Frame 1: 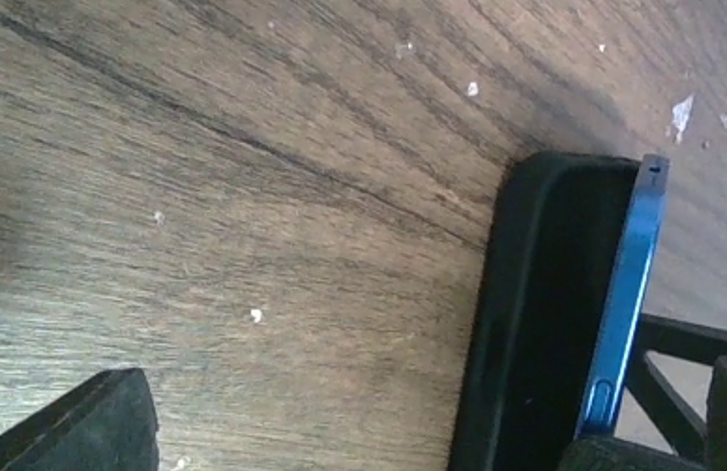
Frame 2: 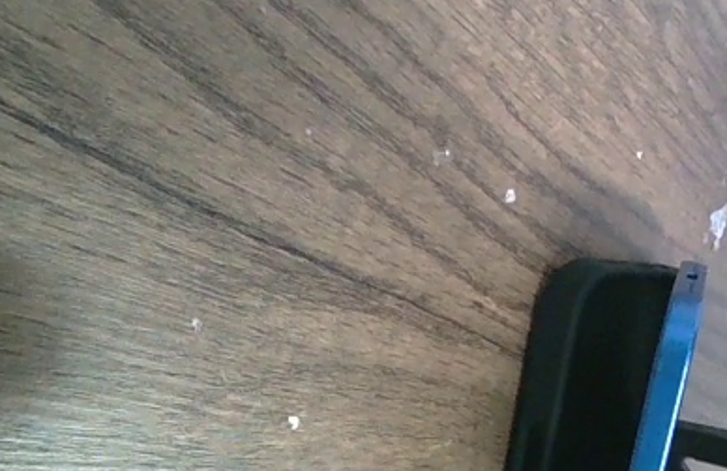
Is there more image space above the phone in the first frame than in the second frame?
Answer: No.
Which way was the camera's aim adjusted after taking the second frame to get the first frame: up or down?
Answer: Down.
